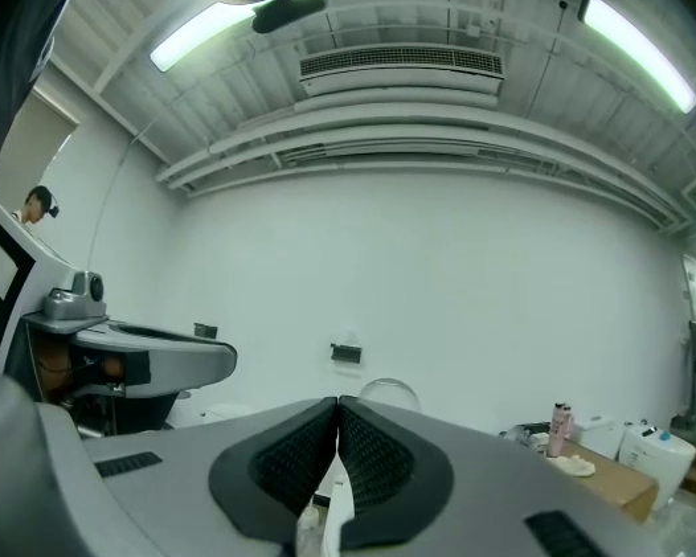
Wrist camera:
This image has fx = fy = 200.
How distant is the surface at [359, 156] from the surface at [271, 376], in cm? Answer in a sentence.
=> The distance from the surface at [271, 376] to the surface at [359, 156] is 177.2 cm.
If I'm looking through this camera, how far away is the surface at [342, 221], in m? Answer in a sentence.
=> Seen from the camera, the surface at [342, 221] lies at a depth of 1.427 m.
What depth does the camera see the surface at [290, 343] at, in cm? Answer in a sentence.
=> The surface at [290, 343] is at a depth of 118.7 cm.
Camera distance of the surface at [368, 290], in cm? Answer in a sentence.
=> The z-distance from the camera to the surface at [368, 290] is 121.9 cm.
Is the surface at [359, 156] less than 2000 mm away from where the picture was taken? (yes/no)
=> yes
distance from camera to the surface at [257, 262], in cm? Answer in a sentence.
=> In camera coordinates, the surface at [257, 262] has a depth of 144.6 cm.
